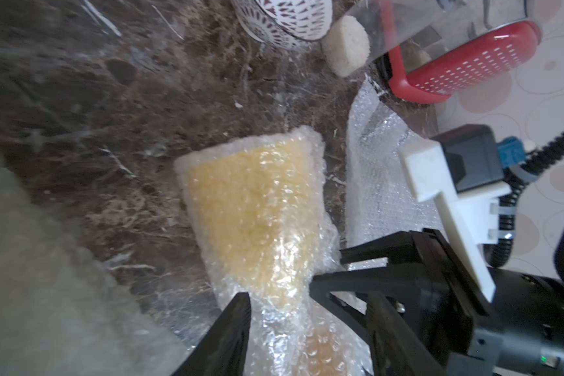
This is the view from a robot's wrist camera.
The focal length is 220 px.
From the hand camera's perspective, the bubble wrap near (253, 181) is offset from the gripper centerline by 2.3 cm up.
The fingertips would come level with the bubble wrap near (253, 181) after a forward move of 6.4 cm.
I need to move sideways to line up with the bubble wrap near (253, 181), and the move is 3.5 cm left.
